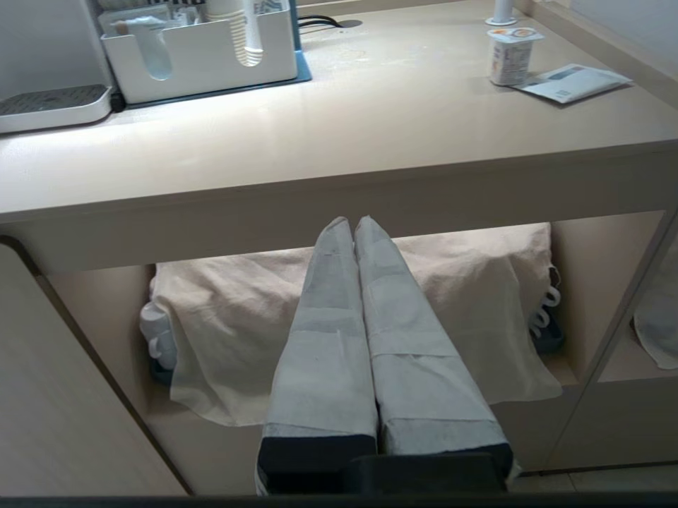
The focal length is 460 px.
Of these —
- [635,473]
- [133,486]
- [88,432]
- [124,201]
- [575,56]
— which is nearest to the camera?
[124,201]

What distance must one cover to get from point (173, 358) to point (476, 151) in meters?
0.640

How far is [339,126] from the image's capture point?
59.6cm

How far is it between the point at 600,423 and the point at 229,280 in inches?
31.48

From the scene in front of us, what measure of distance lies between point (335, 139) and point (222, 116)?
19.0cm

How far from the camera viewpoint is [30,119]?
2.153 ft

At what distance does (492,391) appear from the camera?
840 mm

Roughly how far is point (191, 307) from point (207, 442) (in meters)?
0.286

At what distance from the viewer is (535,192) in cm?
54.2

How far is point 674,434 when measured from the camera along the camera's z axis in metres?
1.005

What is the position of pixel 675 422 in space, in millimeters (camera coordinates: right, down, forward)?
(689, 348, 972)

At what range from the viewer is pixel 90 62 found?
69.9 cm

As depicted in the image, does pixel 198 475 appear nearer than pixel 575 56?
No

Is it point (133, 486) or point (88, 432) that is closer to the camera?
point (88, 432)

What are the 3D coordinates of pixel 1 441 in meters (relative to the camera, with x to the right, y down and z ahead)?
(-0.631, 0.350, 0.809)

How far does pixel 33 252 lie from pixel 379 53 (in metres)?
0.627

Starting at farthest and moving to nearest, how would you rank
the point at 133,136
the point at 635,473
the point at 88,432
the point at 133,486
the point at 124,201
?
1. the point at 635,473
2. the point at 133,486
3. the point at 88,432
4. the point at 133,136
5. the point at 124,201

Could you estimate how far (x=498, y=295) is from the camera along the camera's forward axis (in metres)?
0.801

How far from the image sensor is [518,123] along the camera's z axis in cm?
56.8

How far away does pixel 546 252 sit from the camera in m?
0.824

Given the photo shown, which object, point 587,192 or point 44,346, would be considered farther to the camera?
point 44,346

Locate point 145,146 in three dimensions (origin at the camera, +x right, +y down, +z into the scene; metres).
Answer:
(-0.258, -0.143, 0.598)

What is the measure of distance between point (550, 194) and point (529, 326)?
406mm
